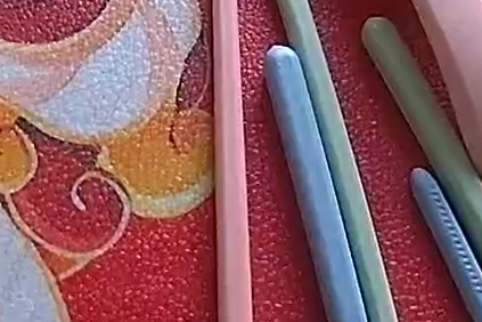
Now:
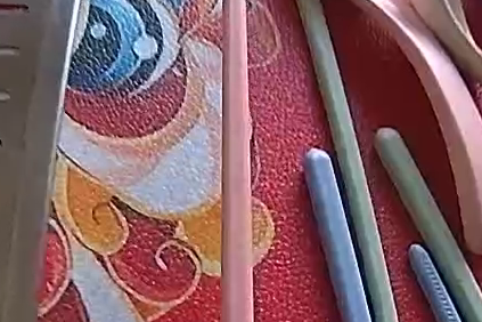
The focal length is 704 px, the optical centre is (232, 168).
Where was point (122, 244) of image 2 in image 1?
[28, 179]
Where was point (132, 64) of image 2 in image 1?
out of view
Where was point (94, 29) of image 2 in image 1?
out of view
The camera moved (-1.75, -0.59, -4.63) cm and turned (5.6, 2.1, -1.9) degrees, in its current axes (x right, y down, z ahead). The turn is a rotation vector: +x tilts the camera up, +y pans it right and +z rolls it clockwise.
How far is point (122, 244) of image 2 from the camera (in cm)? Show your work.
Match in image 1: (28, 179)
Lens distortion: too large to triangulate
Estimated depth ≈ 18.3 cm
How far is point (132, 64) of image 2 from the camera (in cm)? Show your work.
Match in image 1: out of view, so can't triangulate
Estimated depth ≈ 20.7 cm
